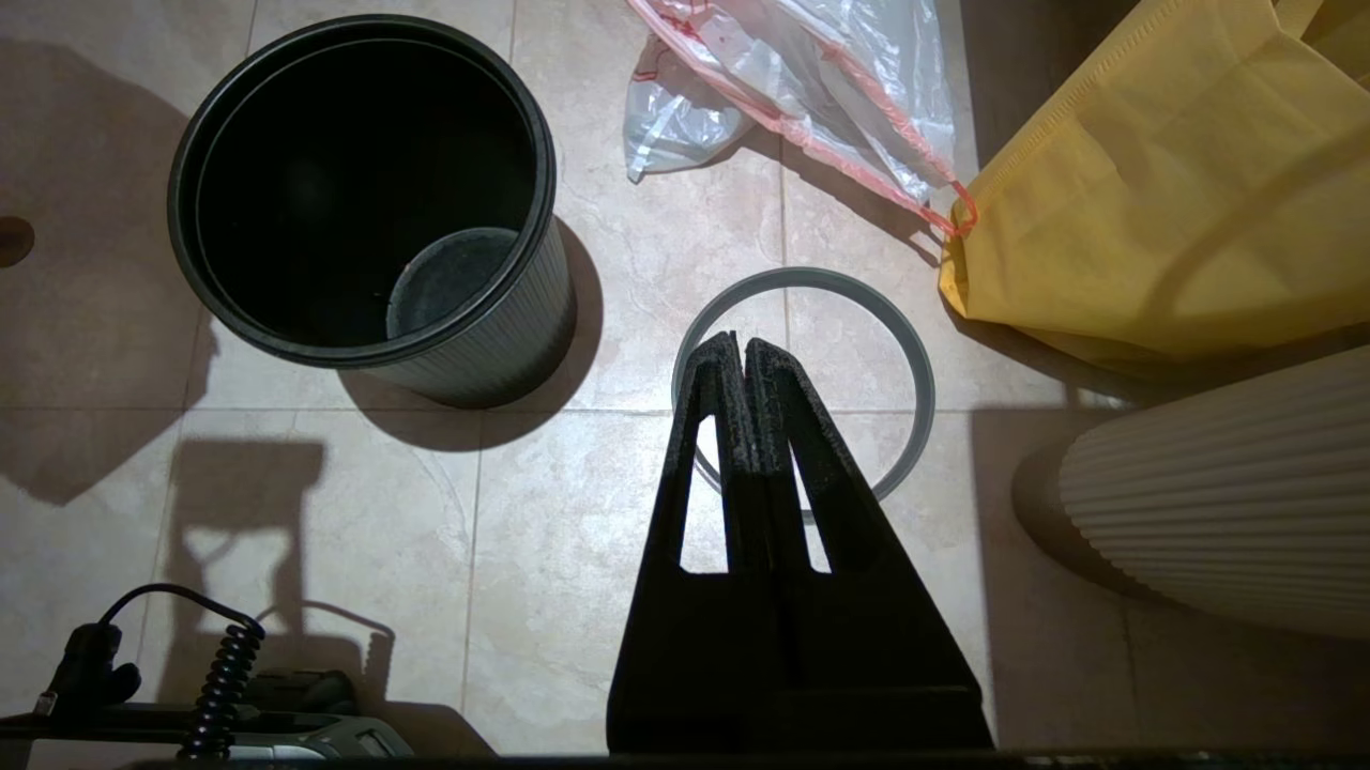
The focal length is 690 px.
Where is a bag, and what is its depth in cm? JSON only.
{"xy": [825, 65], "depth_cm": 58.9}
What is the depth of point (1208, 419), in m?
0.421
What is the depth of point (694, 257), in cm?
70.3
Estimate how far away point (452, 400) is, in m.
0.635
